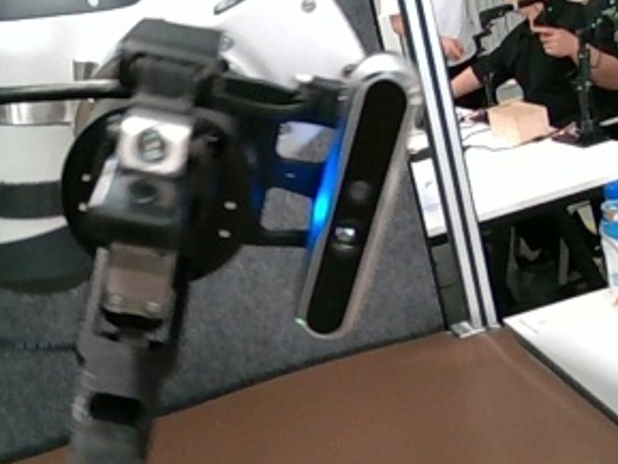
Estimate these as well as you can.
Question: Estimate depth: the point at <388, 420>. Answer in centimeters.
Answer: Roughly 116.2 cm from the viewpoint.

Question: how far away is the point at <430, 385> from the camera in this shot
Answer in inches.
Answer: About 48.3 in from the camera.

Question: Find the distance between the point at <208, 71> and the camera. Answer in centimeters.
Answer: That's 30.2 cm.

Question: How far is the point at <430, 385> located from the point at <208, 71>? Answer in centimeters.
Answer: Roughly 99.2 cm in a straight line.

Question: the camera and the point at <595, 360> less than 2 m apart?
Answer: yes

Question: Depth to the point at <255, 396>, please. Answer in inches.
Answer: Maybe 52.7 in.

